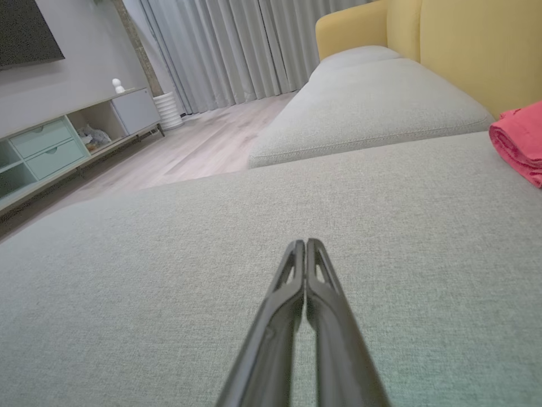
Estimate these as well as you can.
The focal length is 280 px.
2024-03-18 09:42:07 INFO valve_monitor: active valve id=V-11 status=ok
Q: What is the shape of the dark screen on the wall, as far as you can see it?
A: Flat and rectangular
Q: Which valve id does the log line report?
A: Valve V-11
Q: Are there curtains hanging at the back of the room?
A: Yes, grey curtains hang at the back of the room.
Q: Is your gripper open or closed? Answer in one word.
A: Closed
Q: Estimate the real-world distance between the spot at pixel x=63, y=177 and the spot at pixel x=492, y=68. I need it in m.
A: 2.79m
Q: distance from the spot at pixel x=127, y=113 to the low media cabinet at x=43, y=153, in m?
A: 0.88m
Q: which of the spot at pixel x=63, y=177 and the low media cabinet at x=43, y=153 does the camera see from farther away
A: the spot at pixel x=63, y=177
